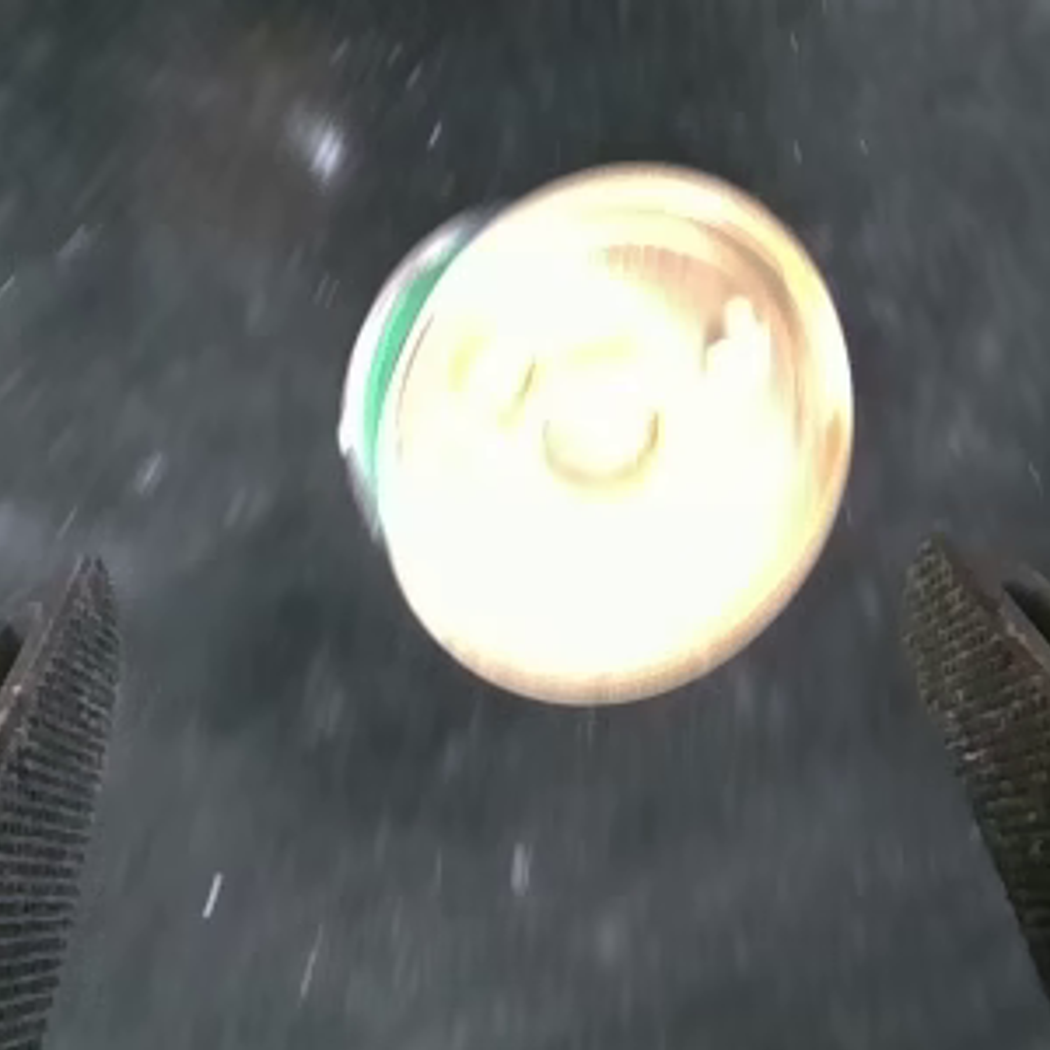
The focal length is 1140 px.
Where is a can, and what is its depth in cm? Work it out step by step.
Pixel: (600, 379)
Edge pixels: (523, 201), (692, 676)
Span in the image = √((692 - 523)² + (676 - 201)²) = 504 px
Physical span ≈ 6.8 cm
Distance from the camera = focal length · physical span / span in the image = 1140 · 6.8 / 504 = 15.4 cm
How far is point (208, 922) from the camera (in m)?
0.193
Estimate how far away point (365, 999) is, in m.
0.207
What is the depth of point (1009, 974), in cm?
25.0
